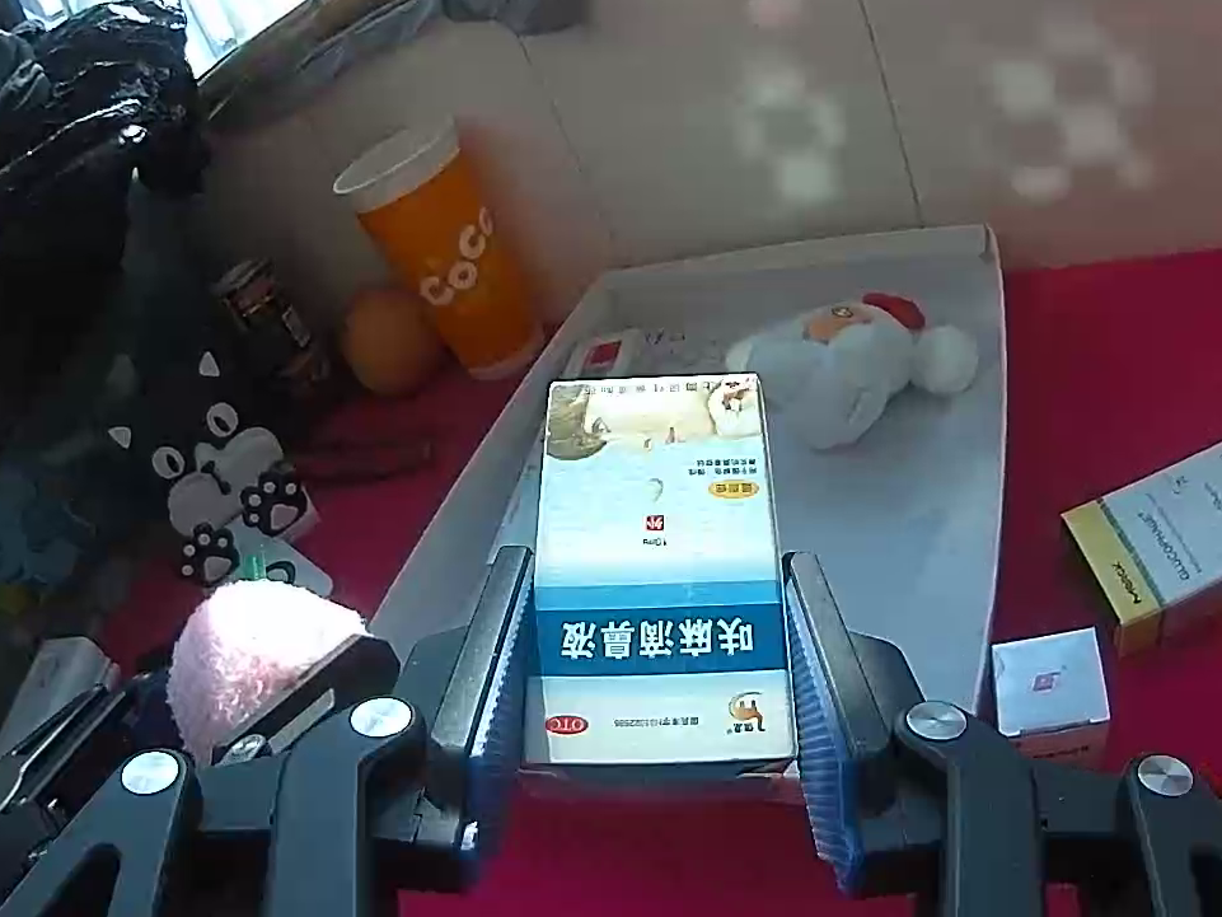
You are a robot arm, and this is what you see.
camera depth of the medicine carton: 4 inches
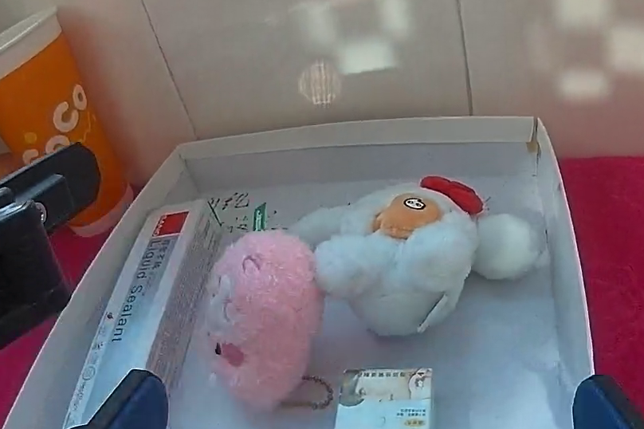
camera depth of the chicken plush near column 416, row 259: 7 inches
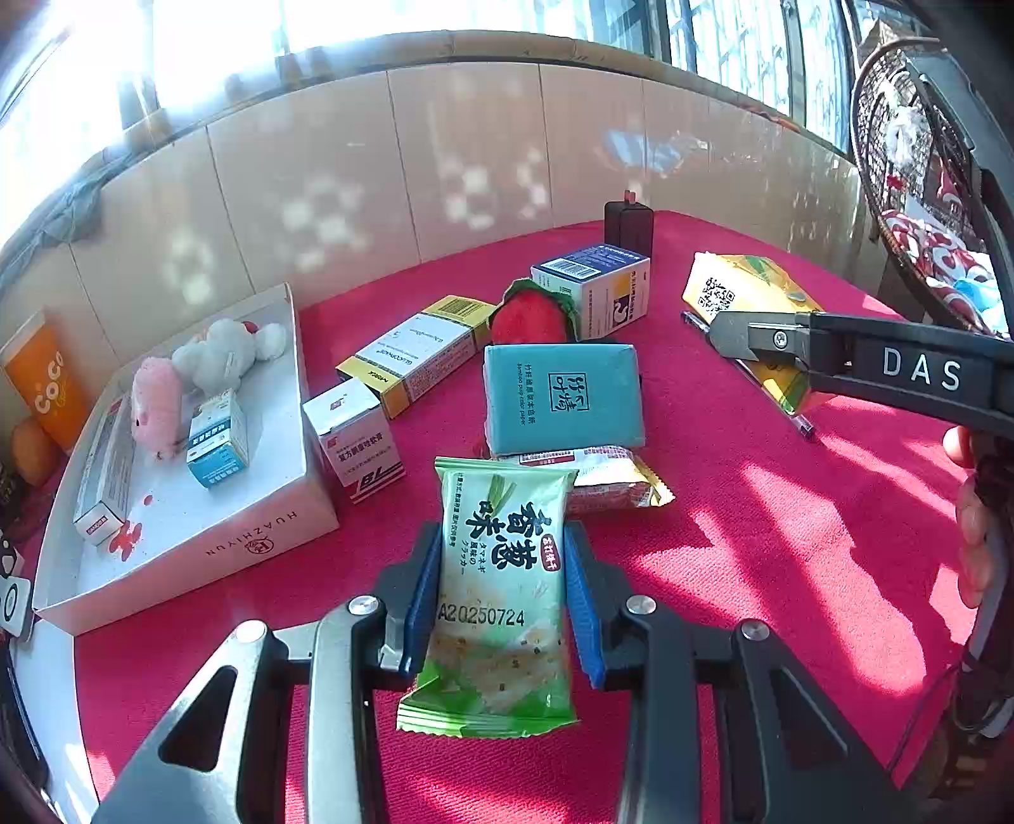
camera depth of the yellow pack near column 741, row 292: 5 inches
